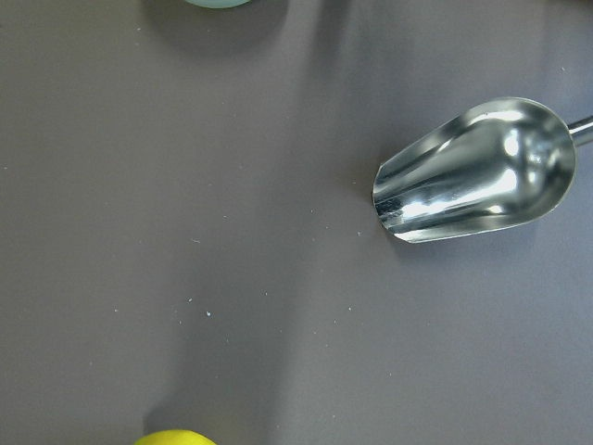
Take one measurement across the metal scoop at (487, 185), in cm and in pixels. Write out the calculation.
Actual span: about 9.5 cm
Edges: (472, 108), (496, 230)
Span in pixels = sqrt((496 - 472)^2 + (230 - 108)^2) = 124 px
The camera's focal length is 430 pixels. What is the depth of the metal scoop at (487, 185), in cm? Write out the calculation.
Depth = focal length * actual span / span in pixels = 430 * 9.5 / 124 = 32.9 cm
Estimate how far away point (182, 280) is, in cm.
36.3
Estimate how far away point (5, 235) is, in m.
0.38
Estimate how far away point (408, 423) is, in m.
0.34
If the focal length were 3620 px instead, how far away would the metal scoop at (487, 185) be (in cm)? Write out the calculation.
Depth = focal length * actual span / span in pixels = 3620 * 9.5 / 124 = 277.3 cm
